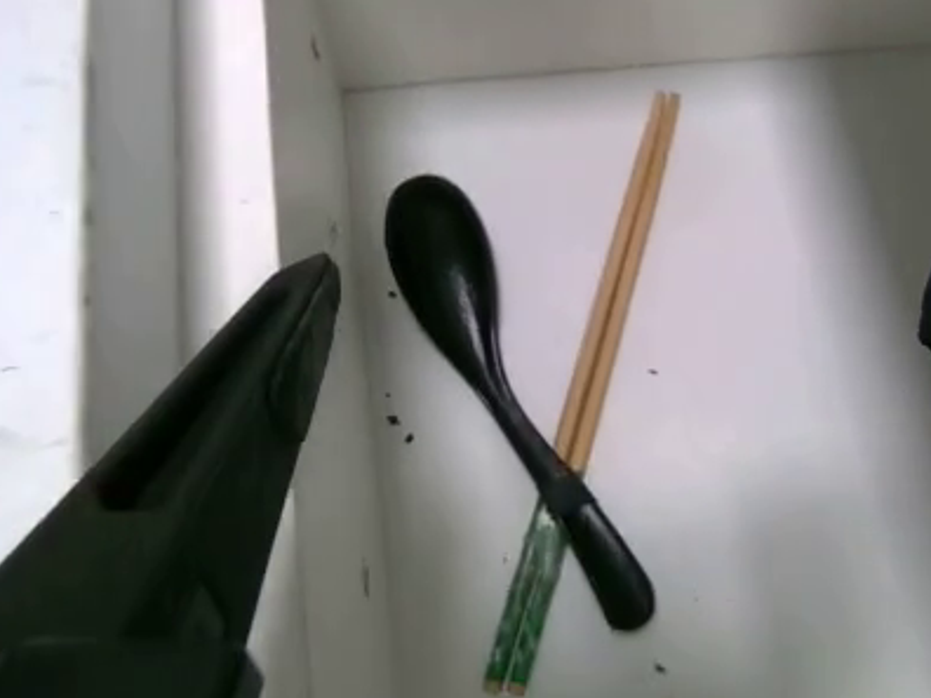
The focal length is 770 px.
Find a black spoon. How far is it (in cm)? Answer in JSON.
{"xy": [436, 233], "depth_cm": 27.3}
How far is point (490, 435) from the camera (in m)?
0.27
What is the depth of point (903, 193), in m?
0.32
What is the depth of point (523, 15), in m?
0.28
